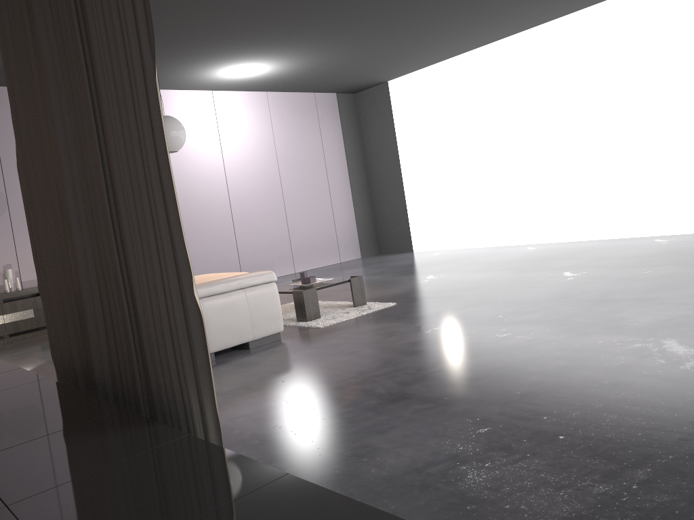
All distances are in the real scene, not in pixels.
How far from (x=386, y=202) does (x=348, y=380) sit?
7785 millimetres

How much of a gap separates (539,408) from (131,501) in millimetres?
1612

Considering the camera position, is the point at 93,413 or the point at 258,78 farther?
the point at 258,78

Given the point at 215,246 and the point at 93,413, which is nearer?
the point at 93,413

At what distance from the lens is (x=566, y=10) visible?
25.2 feet

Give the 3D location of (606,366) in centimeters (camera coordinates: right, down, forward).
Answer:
(120, 63, 278)

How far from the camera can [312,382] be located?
327 cm

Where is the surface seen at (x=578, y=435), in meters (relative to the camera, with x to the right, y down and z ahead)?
(0.81, 0.72, 2.10)

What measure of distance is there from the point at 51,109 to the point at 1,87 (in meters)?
5.34

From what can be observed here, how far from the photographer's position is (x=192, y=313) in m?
2.02

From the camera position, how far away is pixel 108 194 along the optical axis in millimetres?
2484

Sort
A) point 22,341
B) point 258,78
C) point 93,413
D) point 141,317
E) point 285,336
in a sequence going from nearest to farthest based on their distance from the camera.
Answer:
point 93,413 < point 141,317 < point 285,336 < point 22,341 < point 258,78

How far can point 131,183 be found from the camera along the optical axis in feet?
7.39

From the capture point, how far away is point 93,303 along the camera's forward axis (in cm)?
284

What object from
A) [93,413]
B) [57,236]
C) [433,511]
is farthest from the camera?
[57,236]

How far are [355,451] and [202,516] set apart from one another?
1.05 metres

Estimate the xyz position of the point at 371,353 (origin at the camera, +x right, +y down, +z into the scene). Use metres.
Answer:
(0.15, 0.76, 3.72)

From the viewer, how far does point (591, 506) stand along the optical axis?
164 cm

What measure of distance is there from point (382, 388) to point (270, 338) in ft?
5.60

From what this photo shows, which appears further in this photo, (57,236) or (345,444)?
(57,236)

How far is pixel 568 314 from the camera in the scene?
3946 mm

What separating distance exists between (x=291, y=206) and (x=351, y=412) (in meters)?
7.37

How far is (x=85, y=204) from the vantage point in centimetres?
266
